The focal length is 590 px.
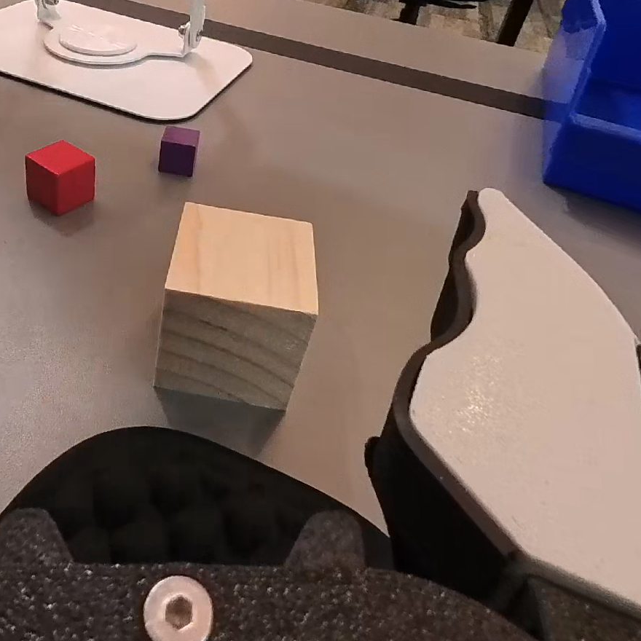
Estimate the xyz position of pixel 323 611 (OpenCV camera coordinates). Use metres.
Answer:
(-0.001, 0.024, 0.057)

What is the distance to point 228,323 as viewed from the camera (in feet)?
0.641

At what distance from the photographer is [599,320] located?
0.098 meters

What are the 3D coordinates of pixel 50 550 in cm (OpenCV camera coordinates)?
(-2.7, 2.2, 5.8)

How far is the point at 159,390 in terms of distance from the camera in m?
0.217

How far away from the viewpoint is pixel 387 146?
404 mm

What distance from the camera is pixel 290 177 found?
0.345m

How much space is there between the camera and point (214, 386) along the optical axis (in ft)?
0.714

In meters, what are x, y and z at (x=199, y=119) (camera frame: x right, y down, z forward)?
(-0.083, -0.138, 0.373)

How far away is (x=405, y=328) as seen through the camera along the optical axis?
0.913ft

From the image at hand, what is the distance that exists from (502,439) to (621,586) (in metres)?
0.016

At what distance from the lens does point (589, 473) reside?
7.8cm

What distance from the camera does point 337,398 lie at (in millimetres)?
240
